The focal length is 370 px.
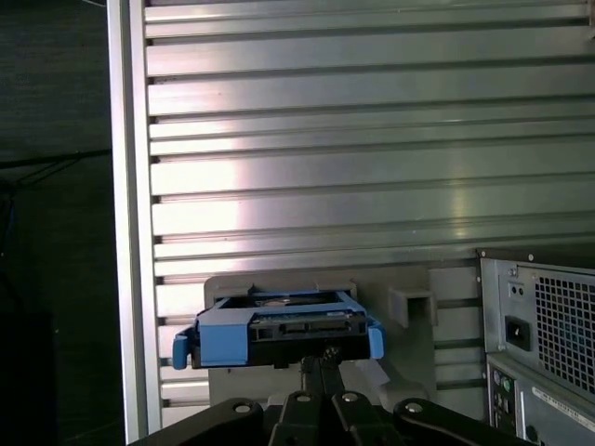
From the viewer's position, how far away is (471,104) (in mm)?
362

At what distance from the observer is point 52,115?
3.722ft

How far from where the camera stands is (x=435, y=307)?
1.023 ft

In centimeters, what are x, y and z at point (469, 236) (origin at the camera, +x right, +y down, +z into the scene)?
(16.9, 0.9, 35.9)

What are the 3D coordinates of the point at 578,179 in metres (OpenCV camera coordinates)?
(0.281, -0.047, 0.363)

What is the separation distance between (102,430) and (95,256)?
0.524 meters

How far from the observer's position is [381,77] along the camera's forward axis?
1.183 ft

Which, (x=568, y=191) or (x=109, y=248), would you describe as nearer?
(x=568, y=191)

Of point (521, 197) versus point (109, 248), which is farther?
point (109, 248)

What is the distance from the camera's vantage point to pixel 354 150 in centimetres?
35.9

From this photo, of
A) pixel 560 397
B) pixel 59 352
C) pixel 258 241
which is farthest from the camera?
pixel 59 352

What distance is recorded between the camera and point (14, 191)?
3.386 ft

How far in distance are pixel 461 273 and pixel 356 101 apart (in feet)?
0.647

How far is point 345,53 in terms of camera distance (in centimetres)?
36.0

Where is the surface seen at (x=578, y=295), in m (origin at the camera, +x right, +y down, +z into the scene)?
(0.191, 0.047, 0.248)

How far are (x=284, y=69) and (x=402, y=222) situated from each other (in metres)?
0.189

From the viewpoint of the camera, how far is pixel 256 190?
1.172ft

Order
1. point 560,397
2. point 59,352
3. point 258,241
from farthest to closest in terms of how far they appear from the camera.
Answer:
1. point 59,352
2. point 258,241
3. point 560,397

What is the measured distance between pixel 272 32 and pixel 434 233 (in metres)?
0.253

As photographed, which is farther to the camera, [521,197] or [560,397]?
[521,197]

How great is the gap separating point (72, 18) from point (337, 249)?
126.8 centimetres

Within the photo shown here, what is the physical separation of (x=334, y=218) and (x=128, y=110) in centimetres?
22.8

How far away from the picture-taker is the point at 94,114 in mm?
1130
